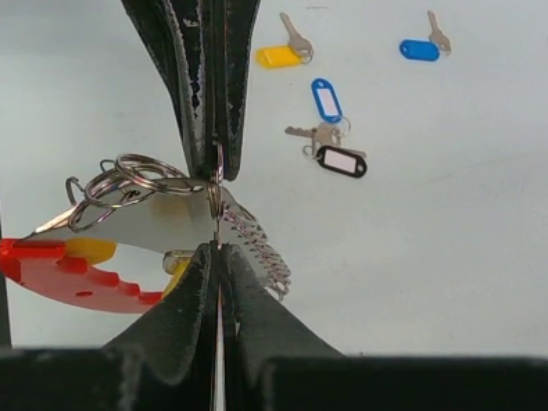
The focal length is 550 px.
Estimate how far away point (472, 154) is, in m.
0.531
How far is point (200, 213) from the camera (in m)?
0.156
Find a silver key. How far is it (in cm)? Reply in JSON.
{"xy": [298, 43], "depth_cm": 52.1}
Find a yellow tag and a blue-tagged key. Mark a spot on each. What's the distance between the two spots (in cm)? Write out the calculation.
Yellow tag: pixel (96, 252), depth ≈ 18.1 cm
Blue-tagged key: pixel (323, 92), depth ≈ 50.5 cm
Offset across the image ≈ 17.6 cm
Depth offset = 50.5 − 18.1 = 32.4 cm
Straight-line distance = √(offset across the image² + depth offset²) = √(17.6² + 32.4²) = 36.9 cm
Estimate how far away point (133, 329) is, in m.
0.088
